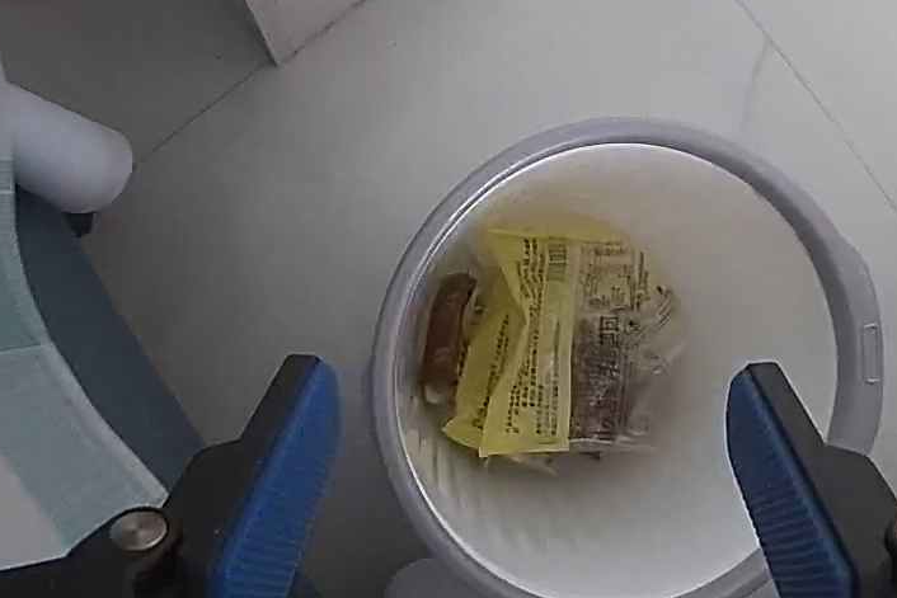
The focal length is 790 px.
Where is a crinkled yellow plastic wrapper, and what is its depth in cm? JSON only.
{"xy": [574, 325], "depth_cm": 44.9}
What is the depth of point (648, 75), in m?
0.548
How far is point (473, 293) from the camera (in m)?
0.451
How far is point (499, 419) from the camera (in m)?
0.429
